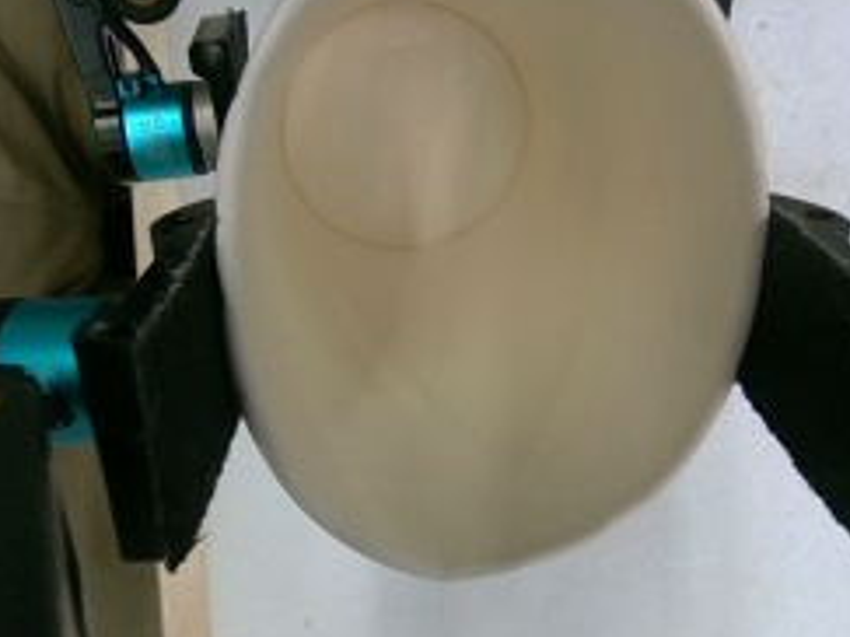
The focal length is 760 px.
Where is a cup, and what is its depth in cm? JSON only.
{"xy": [473, 250], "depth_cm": 15.7}
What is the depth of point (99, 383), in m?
0.073
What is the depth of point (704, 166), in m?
0.103
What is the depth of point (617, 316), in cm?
12.2
